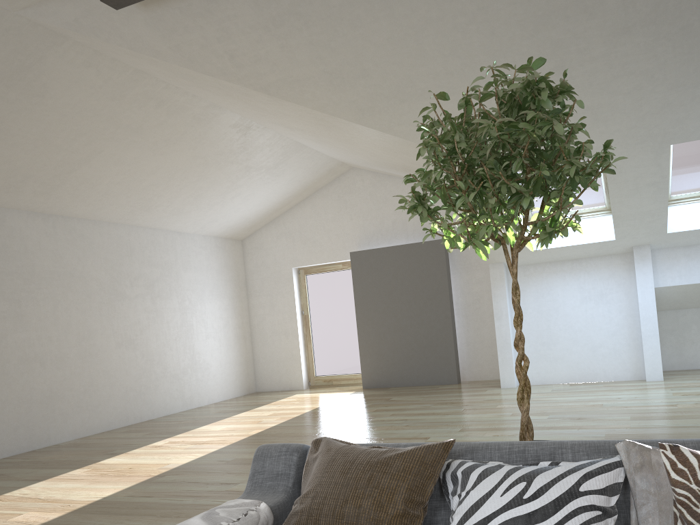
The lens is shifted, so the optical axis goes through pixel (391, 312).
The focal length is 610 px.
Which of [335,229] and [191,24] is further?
[335,229]

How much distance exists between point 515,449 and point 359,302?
805 cm

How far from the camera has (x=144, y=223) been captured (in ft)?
28.6

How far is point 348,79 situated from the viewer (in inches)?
201

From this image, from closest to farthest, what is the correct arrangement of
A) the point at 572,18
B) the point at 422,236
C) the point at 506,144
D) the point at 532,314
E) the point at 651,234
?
the point at 506,144 → the point at 572,18 → the point at 651,234 → the point at 532,314 → the point at 422,236

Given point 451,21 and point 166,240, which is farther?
point 166,240

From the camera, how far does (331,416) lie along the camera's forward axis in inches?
287

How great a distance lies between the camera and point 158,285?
8984mm

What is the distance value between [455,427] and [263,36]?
3801 millimetres

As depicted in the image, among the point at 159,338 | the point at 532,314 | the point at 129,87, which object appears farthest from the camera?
the point at 159,338

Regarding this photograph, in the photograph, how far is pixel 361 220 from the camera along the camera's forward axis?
10160 mm

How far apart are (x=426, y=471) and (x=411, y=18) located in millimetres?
3739

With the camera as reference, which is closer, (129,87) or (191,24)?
(191,24)

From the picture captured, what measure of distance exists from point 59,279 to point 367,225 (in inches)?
183

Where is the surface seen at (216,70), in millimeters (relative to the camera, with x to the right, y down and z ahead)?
(-1469, -2024, 5073)

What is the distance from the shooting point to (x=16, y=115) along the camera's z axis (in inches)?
221

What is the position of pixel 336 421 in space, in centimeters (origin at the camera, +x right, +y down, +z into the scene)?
(-63, 123, 689)

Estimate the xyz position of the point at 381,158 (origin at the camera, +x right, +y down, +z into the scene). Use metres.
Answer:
(-0.14, -2.02, 7.96)

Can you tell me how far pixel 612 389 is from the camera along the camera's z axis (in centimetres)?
730

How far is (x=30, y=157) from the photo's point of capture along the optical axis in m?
6.24

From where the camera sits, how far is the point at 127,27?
15.3 feet

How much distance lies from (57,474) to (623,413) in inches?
206

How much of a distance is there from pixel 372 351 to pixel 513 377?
8.25ft
